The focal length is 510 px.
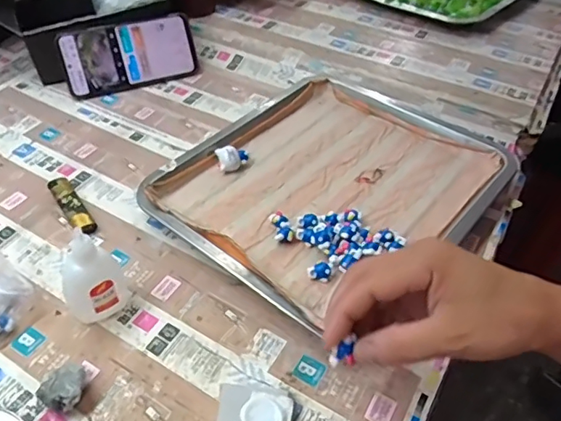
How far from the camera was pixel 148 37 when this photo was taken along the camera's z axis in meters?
0.618

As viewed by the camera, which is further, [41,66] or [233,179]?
[41,66]

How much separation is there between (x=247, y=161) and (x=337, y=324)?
0.866 ft

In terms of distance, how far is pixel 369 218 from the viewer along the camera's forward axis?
489 mm

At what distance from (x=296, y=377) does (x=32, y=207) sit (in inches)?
11.77

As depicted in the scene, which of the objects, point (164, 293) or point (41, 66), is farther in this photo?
point (41, 66)

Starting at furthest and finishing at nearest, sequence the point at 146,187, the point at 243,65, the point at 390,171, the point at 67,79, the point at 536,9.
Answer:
the point at 536,9 → the point at 243,65 → the point at 67,79 → the point at 390,171 → the point at 146,187

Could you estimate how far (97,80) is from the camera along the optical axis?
604mm

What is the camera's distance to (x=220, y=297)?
41.9cm

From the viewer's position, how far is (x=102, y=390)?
355 mm

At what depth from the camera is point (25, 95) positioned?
60.3 cm

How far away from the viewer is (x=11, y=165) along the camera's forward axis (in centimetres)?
51.8

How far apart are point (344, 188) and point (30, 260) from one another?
300 mm

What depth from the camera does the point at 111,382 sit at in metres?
0.360

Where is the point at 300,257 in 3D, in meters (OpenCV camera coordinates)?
(0.018, 0.041, 0.451)

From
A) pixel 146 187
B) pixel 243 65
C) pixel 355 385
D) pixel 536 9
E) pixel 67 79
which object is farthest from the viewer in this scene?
pixel 536 9

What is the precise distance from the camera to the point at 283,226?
1.522 ft

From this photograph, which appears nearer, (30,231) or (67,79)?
(30,231)

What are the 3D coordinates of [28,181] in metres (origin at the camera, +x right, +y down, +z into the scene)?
(-0.255, -0.029, 0.502)

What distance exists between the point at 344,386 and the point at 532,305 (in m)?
0.143

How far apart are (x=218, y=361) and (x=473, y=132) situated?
1.216 ft

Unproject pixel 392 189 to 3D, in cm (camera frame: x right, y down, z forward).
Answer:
(11.0, -2.1, 51.5)

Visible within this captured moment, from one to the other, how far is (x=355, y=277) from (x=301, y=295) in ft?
0.388
